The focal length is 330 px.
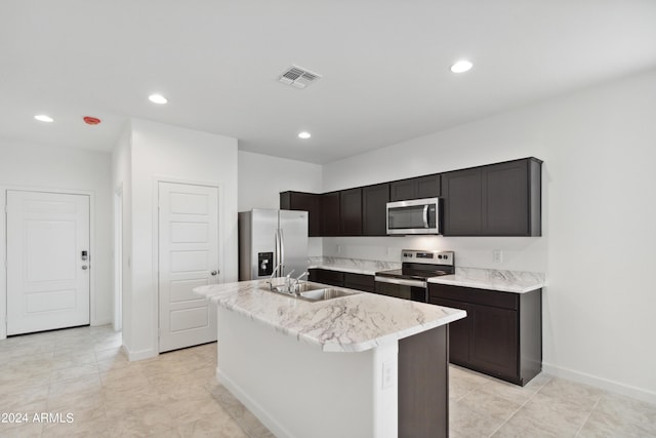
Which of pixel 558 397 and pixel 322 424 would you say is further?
pixel 558 397

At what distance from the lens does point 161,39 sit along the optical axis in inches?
88.7

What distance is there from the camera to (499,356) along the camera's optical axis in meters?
3.06

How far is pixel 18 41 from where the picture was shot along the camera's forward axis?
2.26m

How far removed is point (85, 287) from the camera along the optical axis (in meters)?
5.15

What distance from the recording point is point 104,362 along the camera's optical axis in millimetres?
3633

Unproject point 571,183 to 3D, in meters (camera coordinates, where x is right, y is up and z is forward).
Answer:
(2.30, 0.34, 3.13)

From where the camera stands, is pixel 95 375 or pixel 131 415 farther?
pixel 95 375

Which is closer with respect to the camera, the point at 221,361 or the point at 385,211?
the point at 221,361

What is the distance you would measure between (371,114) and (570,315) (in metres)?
2.79

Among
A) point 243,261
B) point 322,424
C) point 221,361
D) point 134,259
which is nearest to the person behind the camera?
point 322,424

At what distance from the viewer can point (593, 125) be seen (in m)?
3.02

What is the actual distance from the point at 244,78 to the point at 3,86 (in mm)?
2185

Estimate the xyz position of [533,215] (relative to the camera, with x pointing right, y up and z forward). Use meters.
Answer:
(1.97, 0.03, 3.18)

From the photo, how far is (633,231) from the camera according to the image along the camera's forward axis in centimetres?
278

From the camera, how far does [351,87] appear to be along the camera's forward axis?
9.87 ft

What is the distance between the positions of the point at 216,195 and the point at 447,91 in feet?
9.79

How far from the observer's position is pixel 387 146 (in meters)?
4.99

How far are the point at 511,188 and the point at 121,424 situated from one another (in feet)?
12.7

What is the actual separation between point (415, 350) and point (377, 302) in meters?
0.52

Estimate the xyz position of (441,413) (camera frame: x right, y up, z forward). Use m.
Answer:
(0.69, -1.18, 2.02)

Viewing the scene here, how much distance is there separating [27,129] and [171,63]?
3046 millimetres

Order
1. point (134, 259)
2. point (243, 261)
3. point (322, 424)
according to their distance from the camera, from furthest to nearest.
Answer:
point (243, 261) > point (134, 259) > point (322, 424)
